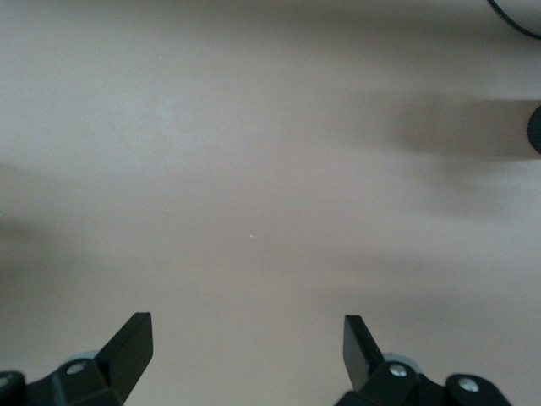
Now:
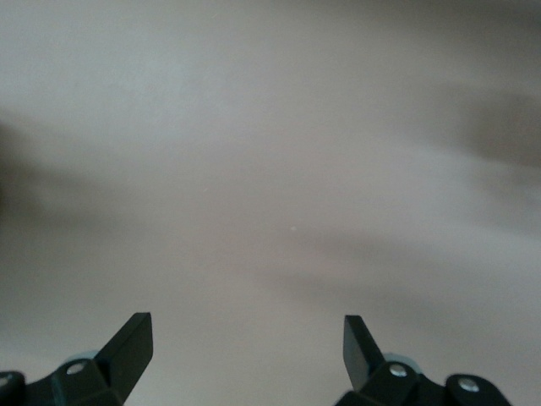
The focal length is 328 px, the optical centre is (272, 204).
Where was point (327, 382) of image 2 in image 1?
[302, 381]
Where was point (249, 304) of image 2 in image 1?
[220, 312]
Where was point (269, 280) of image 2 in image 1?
[235, 287]
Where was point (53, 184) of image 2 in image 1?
[33, 220]
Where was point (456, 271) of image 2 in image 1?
[407, 260]
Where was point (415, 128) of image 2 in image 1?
[348, 133]
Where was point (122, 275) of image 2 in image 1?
[102, 297]
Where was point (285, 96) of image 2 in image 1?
[229, 119]
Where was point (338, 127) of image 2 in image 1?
[279, 140]
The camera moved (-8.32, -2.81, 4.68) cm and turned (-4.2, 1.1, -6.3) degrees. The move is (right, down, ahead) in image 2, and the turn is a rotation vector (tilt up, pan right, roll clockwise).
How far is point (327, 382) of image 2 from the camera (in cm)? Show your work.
Match in image 1: (302, 381)
Lens distortion: small
Without the rotation = (302, 381) rotated by (4.2, -1.1, 6.3) degrees = (277, 353)
Shift in x = 277 - 327 = -50 px
Pixels from centre = 277 - 272 = 5 px
Depth = (focal length * move right - pixels from centre * move ahead) / shift = (328 * (-8.32) - 5 * 4.68) / (-50) = (-2728.96 - 23.4) / (-50) = -2752.36 / (-50) = 55.0 cm
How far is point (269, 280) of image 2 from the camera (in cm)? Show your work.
Match in image 1: (235, 287)
Lens distortion: small
Without the rotation = (235, 287) rotated by (4.2, -1.1, 6.3) degrees = (222, 257)
Shift in x = 222 - 269 = -47 px
Pixels from centre = 222 - 272 = -50 px
Depth = (focal length * move right - pixels from centre * move ahead) / shift = (328 * (-8.32) - (-50) * 4.68) / (-47) = (-2728.96 - (-234)) / (-47) = -2494.96 / (-47) = 53.1 cm
